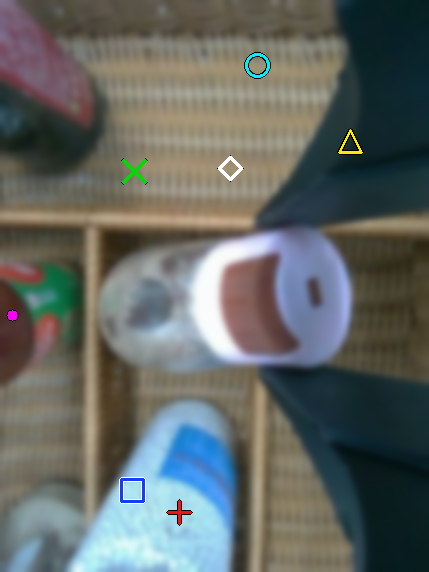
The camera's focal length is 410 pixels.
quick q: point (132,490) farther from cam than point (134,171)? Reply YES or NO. NO.
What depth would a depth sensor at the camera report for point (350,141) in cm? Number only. 6.2
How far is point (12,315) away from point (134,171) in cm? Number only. 11.8
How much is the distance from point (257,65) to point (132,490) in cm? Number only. 22.5
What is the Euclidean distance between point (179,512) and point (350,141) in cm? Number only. 14.3
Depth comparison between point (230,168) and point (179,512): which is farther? point (230,168)
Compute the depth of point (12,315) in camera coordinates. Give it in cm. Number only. 16.1
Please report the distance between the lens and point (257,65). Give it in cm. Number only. 22.9
